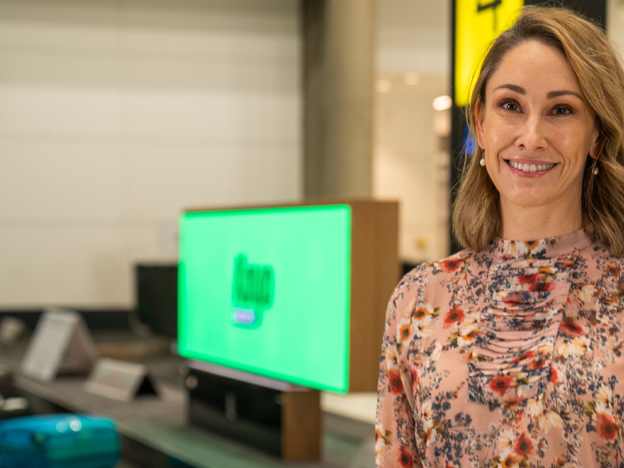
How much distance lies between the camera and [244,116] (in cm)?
843

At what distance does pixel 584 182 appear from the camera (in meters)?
1.13

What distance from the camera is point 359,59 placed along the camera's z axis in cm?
747

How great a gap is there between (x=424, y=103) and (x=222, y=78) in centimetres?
261

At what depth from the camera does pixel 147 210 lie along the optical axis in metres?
8.25

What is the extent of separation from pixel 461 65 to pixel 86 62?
19.8 feet

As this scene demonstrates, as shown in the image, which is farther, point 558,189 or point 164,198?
point 164,198

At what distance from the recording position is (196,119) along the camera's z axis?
832 centimetres

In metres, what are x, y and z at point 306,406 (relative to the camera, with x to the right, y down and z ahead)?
(-0.02, 0.51, 2.50)

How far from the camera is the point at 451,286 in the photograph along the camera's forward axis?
118 centimetres

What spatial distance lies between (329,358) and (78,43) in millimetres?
6556

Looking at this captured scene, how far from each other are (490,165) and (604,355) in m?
0.29

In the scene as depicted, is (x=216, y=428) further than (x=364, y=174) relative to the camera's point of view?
No

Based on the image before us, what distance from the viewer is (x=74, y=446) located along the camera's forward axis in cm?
247

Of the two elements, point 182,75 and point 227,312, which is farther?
point 182,75

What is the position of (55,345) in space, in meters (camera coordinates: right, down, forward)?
(-1.29, 0.56, 4.39)

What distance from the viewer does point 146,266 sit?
5.27 meters

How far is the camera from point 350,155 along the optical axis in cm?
749

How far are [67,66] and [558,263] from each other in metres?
7.59

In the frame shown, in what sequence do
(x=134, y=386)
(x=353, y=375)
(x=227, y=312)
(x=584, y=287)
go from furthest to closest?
(x=134, y=386) → (x=227, y=312) → (x=353, y=375) → (x=584, y=287)

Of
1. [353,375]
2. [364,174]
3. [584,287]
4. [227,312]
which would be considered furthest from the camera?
[364,174]

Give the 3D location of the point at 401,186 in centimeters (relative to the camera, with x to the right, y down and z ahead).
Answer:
(103, -55, 976)

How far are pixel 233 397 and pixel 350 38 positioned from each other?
5.24 m
